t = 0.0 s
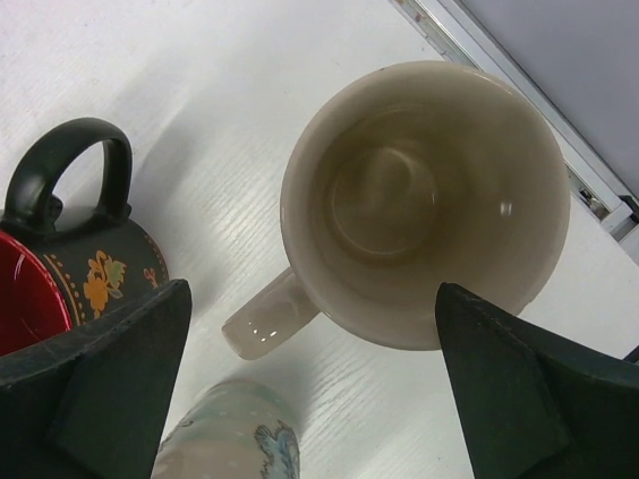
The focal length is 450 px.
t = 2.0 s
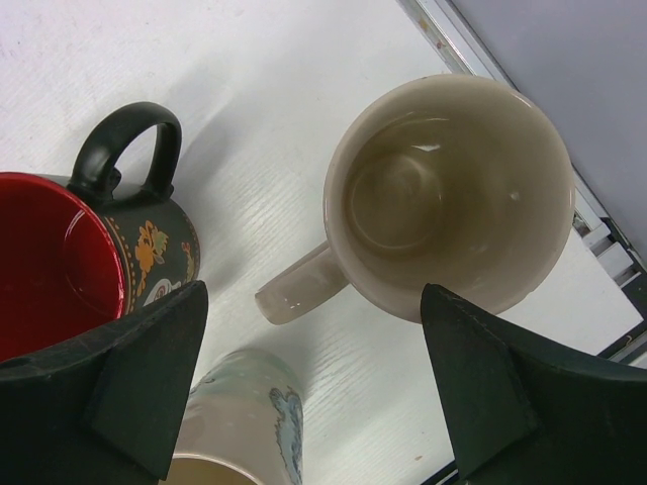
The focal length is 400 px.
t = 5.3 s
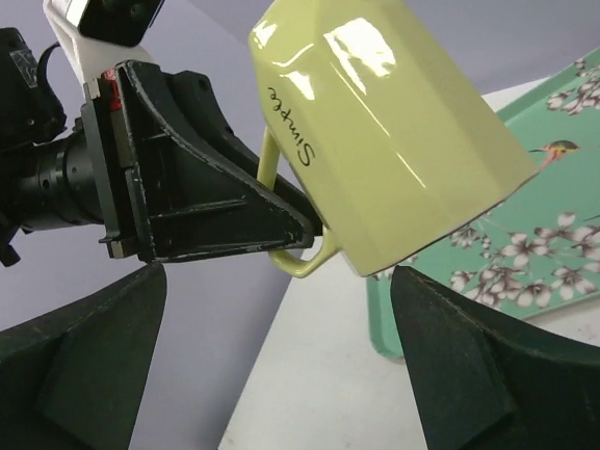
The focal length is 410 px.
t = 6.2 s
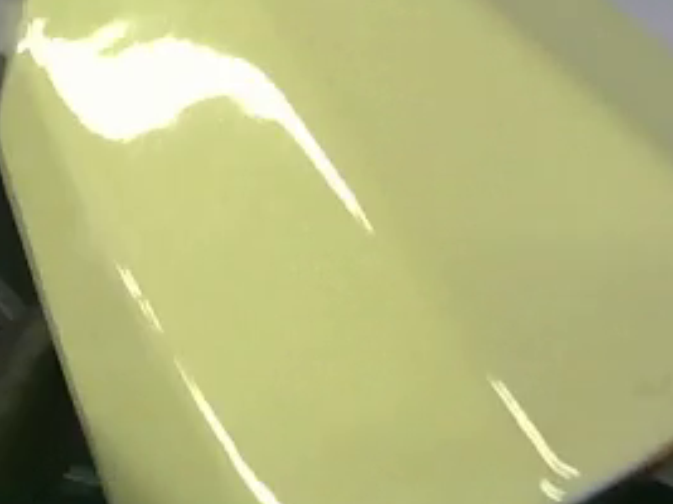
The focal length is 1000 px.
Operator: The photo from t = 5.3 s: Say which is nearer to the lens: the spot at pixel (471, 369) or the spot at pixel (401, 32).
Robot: The spot at pixel (471, 369)
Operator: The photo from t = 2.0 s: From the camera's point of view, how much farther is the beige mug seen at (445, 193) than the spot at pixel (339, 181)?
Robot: 119 mm
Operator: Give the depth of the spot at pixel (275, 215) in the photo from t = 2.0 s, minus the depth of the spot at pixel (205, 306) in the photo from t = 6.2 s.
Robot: 197 mm
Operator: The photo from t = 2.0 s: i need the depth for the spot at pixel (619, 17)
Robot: 205 mm
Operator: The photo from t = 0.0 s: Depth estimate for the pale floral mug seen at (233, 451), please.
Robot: 205 mm
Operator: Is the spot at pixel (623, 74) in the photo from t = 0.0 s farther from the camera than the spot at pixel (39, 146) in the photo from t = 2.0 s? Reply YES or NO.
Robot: NO
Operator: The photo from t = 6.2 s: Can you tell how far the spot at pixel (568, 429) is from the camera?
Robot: 79 mm
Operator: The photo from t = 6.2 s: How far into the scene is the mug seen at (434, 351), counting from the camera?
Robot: 82 mm
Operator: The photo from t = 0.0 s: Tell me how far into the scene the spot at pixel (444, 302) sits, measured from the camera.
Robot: 139 mm
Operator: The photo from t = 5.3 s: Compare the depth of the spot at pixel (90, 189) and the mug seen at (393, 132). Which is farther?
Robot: The spot at pixel (90, 189)
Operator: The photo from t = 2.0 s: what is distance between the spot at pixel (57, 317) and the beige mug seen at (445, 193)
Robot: 263 mm
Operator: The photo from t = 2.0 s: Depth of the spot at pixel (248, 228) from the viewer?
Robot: 286 mm
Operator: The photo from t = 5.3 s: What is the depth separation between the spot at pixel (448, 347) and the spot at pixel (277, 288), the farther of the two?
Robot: 752 mm
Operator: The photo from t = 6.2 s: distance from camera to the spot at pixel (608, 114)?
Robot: 93 mm
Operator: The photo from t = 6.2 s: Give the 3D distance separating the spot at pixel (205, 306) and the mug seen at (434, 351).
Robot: 21 mm
